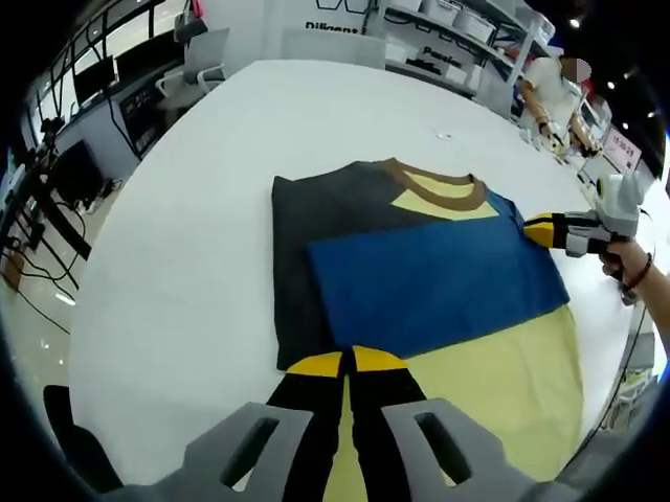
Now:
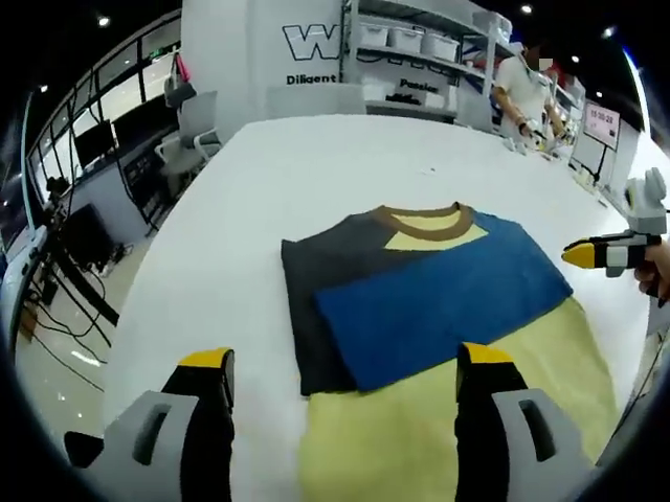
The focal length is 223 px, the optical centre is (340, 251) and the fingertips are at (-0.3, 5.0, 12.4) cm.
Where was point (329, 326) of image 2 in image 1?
[319, 284]
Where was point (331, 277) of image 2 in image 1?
[327, 227]
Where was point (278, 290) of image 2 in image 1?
[264, 232]
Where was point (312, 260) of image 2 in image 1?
[308, 204]
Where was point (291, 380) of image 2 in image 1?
[267, 345]
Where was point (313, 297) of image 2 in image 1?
[305, 250]
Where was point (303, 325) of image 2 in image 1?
[288, 281]
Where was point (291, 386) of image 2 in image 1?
[266, 353]
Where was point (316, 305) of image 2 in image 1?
[308, 259]
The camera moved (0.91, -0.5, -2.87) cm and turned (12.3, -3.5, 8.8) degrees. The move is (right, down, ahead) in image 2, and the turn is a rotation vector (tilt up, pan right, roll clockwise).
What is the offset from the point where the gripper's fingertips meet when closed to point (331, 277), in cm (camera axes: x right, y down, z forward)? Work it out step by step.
Match in image 1: (327, 227)
Lens distortion: small
Without the rotation = (327, 227) rotated by (-12.3, 3.5, -8.8) degrees = (341, 276)
Disparity in x = 341 - 331 = 10 px
Pixels from centre = 341 - 340 = 1 px
Depth = (focal length * move right - pixels from centre * move ahead) / disparity = (223 * 0.91 - 1 * (-2.87)) / 10 = (202.93 - (-2.87)) / 10 = 205.8 / 10 = 20.6 cm
Right of the camera = (x - centre x) * depth / focal length = (331 - 340) * 20.6 / 223 = -0.8 cm
Down from the camera = (y - centre y) * depth / focal length = (277 - 251) * 20.6 / 223 = 2.4 cm
Offset = (right, down, depth) - fingertips = (-0.8, 2.4, 20.6) - (-0.3, 5.0, 12.4) = (-0.5, -2.6, 8.2) cm
Between the fingers? no
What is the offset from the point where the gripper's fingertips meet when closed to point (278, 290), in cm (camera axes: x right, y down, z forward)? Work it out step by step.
Match in image 1: (264, 232)
Lens distortion: small
Without the rotation = (264, 232) rotated by (-12.3, 3.5, -8.8) degrees = (280, 291)
Disparity in x = 280 - 278 = 2 px, too small to triangulate
Depth by eye ~ 19.4 cm
Right of the camera ~ -5.5 cm
Down from the camera ~ 3.5 cm
Offset = (right, down, depth) - fingertips = (-5.5, 3.5, 19.4) - (-0.3, 5.0, 12.4) = (-5.2, -1.5, 7.0) cm
Between the fingers? no
